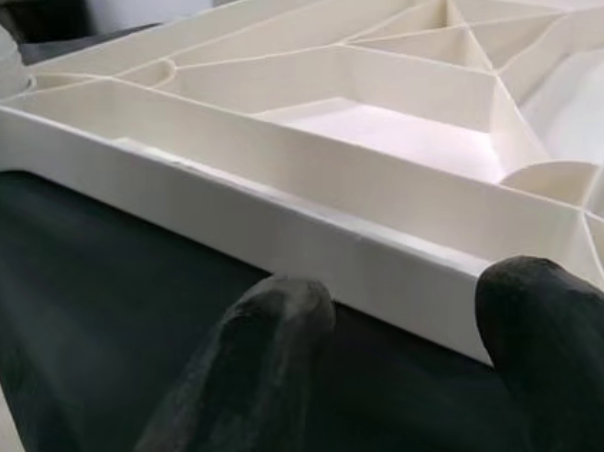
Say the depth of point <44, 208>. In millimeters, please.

243 mm.

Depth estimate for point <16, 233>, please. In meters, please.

0.231 m.

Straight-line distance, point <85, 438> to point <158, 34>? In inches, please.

7.7 in.

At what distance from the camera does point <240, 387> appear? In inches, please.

2.6 in.

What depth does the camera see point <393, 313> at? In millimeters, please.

151 mm.

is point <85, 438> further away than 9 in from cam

Nope.

